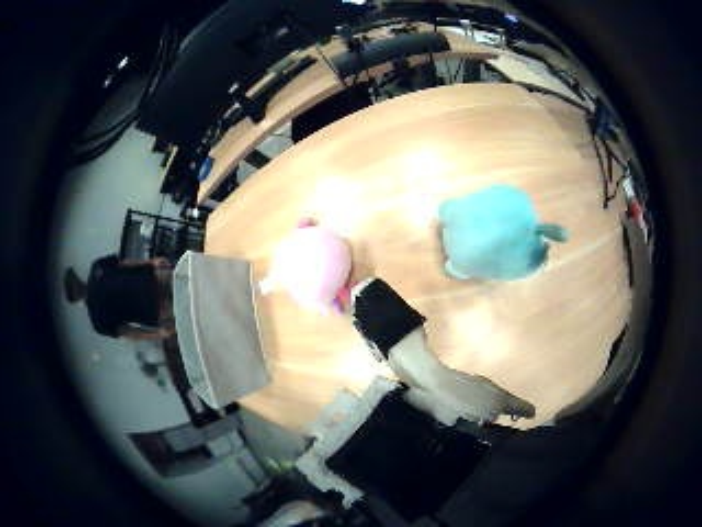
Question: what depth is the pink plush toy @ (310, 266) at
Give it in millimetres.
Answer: From the lens, the pink plush toy @ (310, 266) is about 208 mm away.

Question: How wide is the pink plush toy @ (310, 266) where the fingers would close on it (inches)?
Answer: The pink plush toy @ (310, 266) has a width of 4.3 in.

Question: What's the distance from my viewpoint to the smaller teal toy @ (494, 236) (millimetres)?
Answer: The smaller teal toy @ (494, 236) has a depth from the camera of 124 mm.

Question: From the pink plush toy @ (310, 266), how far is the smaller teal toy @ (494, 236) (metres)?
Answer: The vector from the pink plush toy @ (310, 266) to the smaller teal toy @ (494, 236) has a length of 0.209 m.

